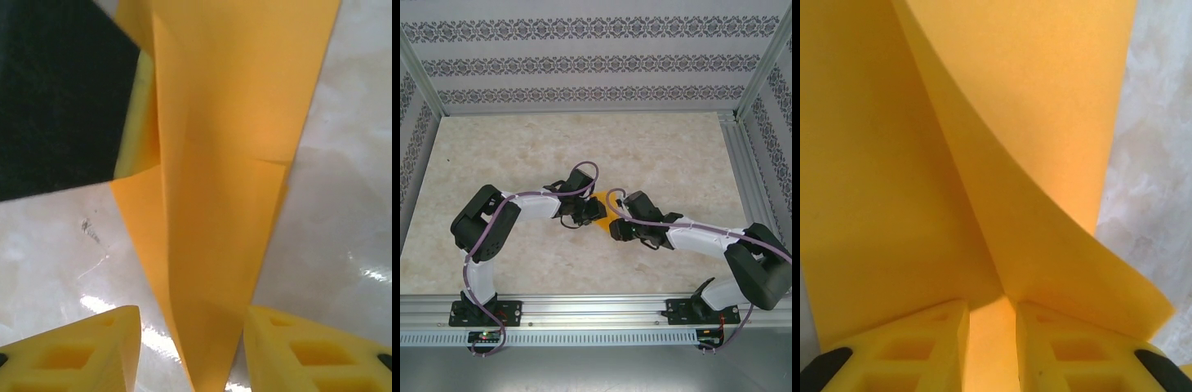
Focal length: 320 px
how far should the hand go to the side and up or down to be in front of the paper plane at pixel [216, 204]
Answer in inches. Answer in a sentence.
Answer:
To face the paper plane at pixel [216, 204] head-on, the hand should translate 0.3 inches to the right and 0.7 inches up.
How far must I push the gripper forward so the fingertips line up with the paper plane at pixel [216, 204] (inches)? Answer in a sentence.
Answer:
Only counting the approach direction, the paper plane at pixel [216, 204] is forward of the fingertip plane by 1.6 inches.
